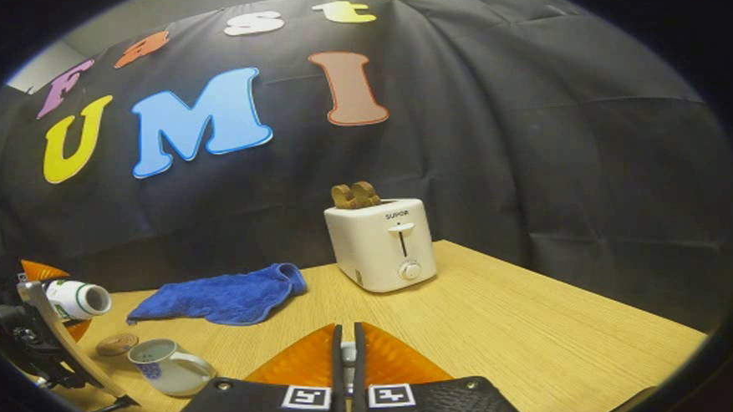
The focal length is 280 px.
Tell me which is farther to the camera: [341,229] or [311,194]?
[311,194]

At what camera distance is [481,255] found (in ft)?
1.633

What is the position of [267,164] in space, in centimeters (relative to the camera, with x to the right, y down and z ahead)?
(-21.4, -11.2, 58.2)

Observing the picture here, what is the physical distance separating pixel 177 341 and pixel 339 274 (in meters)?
0.353

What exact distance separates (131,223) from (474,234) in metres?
0.874

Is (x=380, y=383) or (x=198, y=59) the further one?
(x=198, y=59)

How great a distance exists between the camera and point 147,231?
0.531 meters

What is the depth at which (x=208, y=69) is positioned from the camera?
21.19 inches

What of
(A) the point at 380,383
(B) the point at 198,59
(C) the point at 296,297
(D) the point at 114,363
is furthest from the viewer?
(B) the point at 198,59

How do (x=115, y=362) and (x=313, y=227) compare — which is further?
(x=313, y=227)

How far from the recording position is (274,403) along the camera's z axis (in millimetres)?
54

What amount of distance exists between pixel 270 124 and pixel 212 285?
1.406ft

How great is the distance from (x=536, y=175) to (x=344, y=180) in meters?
0.428

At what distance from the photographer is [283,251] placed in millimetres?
620

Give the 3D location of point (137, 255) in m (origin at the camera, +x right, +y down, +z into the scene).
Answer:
(-0.597, 0.122, 0.527)

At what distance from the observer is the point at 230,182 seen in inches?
22.26

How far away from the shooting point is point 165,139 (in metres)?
0.519

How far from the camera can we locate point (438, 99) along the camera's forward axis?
0.625m

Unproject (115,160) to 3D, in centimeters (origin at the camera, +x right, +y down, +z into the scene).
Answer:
(-63.7, -17.6, 49.0)

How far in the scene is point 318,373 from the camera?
0.078 metres

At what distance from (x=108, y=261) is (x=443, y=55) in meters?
1.089

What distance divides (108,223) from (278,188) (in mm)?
506

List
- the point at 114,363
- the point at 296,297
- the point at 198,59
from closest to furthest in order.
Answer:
the point at 114,363 → the point at 296,297 → the point at 198,59
